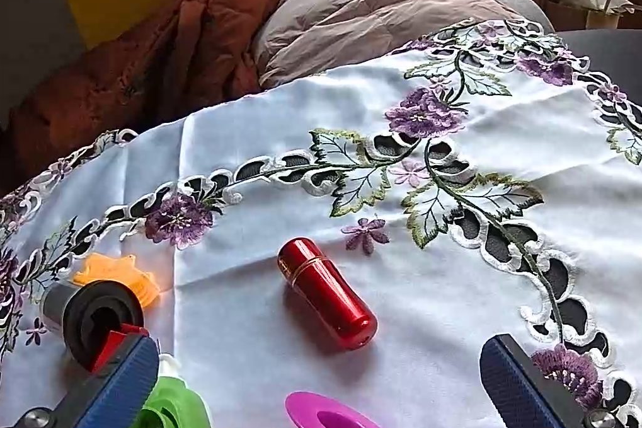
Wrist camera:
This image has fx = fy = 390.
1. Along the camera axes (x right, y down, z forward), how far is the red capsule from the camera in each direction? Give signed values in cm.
(0.5, 3.6, 19.8)
